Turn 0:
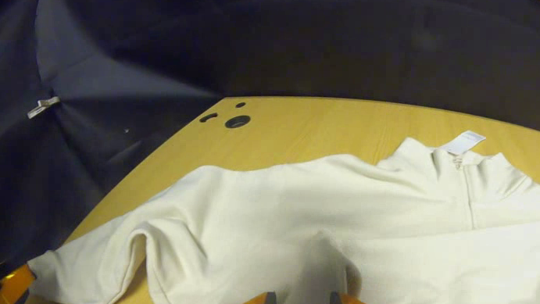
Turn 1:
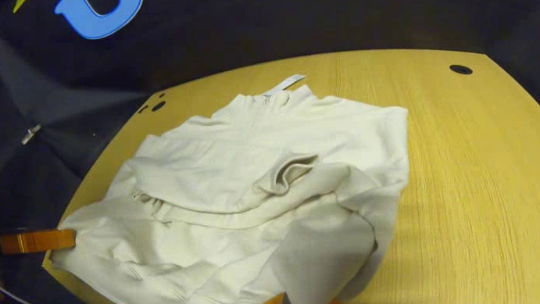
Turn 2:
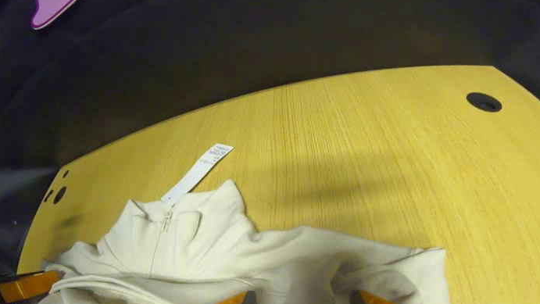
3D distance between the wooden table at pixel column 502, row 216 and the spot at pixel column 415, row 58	0.35 metres.
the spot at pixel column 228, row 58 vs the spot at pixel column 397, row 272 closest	The spot at pixel column 397, row 272.
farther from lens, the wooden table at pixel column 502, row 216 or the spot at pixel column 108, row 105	The spot at pixel column 108, row 105.
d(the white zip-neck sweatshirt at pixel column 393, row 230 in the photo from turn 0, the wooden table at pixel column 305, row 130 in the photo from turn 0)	0.27 metres.
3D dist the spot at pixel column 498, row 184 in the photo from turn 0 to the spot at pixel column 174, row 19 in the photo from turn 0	0.63 metres.
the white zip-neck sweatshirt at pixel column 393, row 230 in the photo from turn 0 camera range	0.22 metres.
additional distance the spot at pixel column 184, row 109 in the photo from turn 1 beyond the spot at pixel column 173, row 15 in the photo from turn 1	0.15 metres.
